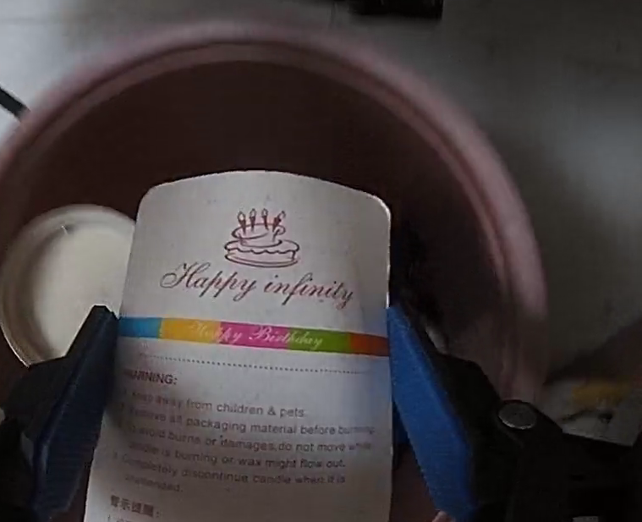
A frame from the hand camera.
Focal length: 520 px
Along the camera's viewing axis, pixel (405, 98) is 7.5 in out.
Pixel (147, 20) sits 24.2 in from the camera.
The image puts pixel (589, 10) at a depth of 20.4 in.
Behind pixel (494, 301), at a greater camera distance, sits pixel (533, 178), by 12.6 in.
